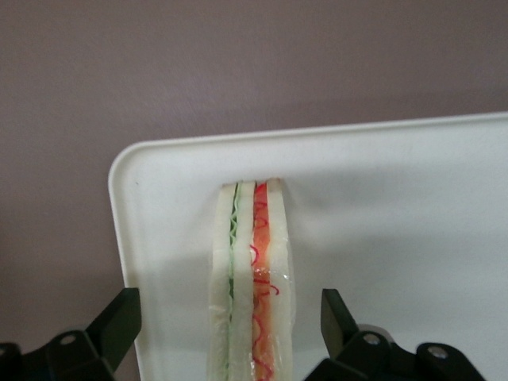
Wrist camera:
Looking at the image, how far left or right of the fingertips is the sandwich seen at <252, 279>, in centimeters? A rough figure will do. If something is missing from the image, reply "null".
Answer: 1 cm to the right
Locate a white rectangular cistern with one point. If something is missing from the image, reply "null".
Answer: null
